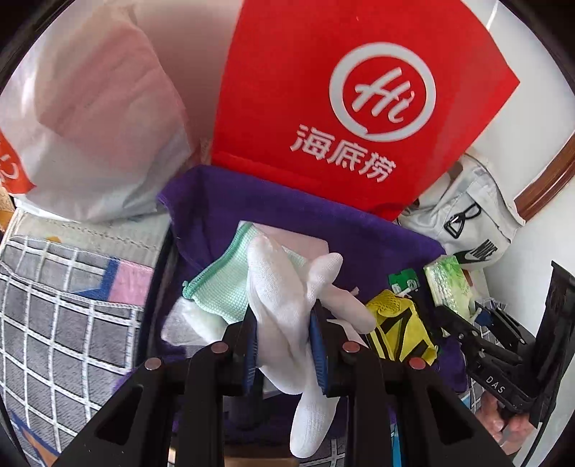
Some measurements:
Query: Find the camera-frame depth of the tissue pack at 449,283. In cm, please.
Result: 16.6 cm, roughly.
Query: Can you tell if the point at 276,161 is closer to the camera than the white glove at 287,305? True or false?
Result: False
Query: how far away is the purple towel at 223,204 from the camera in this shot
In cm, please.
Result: Depth: 19.4 cm.
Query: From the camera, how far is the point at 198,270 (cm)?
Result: The point at 198,270 sits about 16.7 cm away.
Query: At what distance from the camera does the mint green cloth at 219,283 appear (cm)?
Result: Roughly 12.7 cm from the viewpoint.
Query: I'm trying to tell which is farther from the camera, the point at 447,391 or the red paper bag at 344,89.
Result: The red paper bag at 344,89 is further.
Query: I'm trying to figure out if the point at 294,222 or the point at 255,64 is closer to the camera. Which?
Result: the point at 255,64
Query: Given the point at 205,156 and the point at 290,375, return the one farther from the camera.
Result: The point at 205,156 is more distant.
